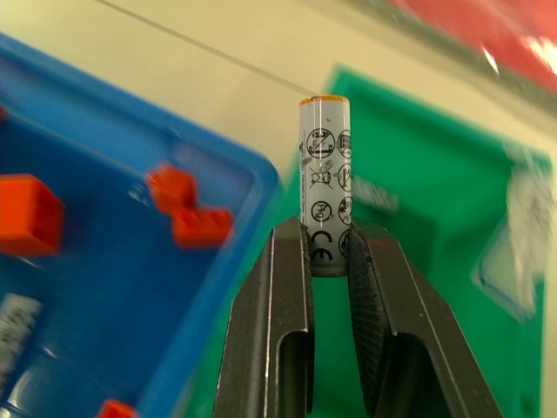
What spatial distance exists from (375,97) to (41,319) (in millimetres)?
196

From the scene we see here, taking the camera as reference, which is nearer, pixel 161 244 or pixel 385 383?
pixel 385 383

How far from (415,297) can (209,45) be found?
27.1 cm

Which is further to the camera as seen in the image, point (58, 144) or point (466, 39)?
point (466, 39)

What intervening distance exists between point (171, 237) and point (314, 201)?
0.124 meters

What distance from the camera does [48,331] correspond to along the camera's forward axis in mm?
165

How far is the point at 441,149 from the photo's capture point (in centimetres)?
17.6

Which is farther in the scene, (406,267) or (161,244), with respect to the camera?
(161,244)

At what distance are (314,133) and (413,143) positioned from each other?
108 millimetres

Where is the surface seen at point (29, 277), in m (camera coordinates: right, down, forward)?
(-0.125, 0.035, 0.174)

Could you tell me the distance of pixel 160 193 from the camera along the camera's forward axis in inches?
7.06

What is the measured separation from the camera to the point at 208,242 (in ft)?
0.605

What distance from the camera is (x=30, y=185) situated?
16.2cm

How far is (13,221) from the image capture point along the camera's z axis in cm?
15.4

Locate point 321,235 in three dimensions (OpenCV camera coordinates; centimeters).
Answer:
(1.2, 0.7, 8.8)

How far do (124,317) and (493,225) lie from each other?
0.636 ft

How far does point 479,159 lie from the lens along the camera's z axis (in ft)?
0.563

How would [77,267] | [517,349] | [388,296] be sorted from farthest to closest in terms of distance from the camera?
1. [77,267]
2. [517,349]
3. [388,296]

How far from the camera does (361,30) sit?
0.311 meters

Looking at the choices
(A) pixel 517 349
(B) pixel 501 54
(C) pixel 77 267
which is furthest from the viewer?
(B) pixel 501 54

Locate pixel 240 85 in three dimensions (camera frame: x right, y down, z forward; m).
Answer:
(-0.026, -0.094, 0.262)

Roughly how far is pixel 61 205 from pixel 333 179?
0.550 feet

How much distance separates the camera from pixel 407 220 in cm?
21.9
